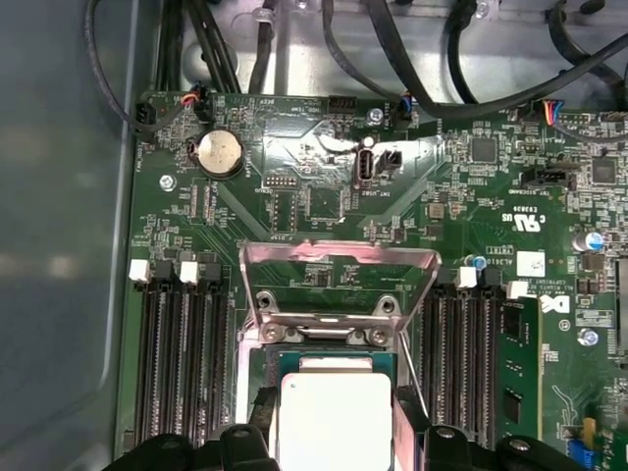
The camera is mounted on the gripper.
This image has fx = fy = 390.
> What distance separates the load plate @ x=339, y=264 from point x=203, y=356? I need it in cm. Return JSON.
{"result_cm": 7.3}
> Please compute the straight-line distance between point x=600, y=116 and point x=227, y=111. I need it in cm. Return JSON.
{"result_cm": 18.0}
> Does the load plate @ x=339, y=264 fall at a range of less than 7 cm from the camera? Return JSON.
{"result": false}
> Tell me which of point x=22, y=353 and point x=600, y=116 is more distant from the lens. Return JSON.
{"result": "point x=600, y=116"}
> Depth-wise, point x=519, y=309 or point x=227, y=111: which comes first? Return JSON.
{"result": "point x=519, y=309"}
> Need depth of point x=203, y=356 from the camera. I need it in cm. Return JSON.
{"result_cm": 17.3}
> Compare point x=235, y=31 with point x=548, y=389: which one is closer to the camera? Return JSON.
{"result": "point x=548, y=389"}
